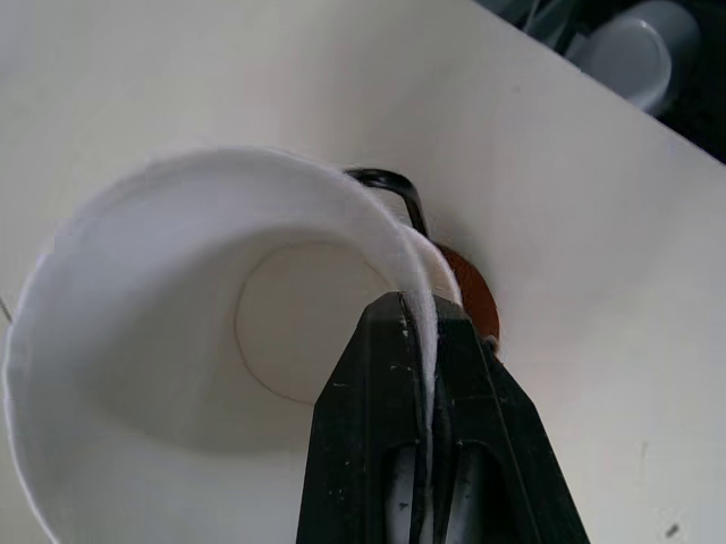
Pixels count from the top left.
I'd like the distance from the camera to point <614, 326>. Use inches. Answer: approx. 8.9 inches
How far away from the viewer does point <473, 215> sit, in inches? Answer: approx. 10.0 inches
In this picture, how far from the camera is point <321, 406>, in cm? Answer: approx. 6.3 centimeters
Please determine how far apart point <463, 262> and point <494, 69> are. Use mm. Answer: approx. 127 millimeters
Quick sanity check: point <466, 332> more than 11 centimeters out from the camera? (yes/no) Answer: no
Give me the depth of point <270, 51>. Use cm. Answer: approx. 31.2 centimeters
